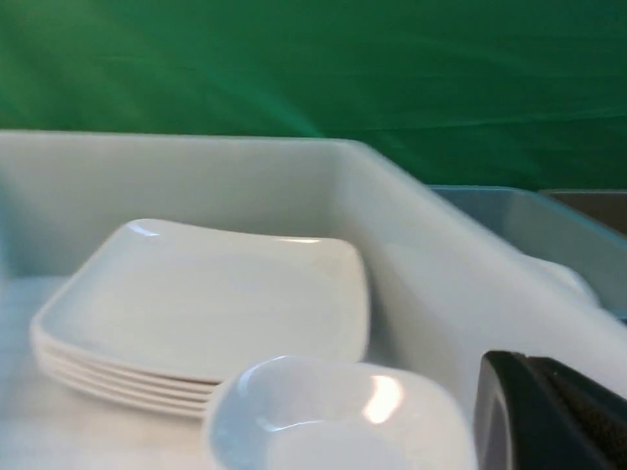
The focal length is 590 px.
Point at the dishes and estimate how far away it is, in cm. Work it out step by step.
Pixel: (334, 418)
Opposite edges: (209, 413), (462, 413)
Size in pixels = 462 - 209 = 253 px
Real size: about 12.6 cm
Distance from the camera = focal length * real size / size in pixels = 590 * 12.6 / 253 = 29.4 cm
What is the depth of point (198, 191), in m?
0.59
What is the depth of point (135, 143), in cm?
55.6
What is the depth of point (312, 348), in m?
0.44
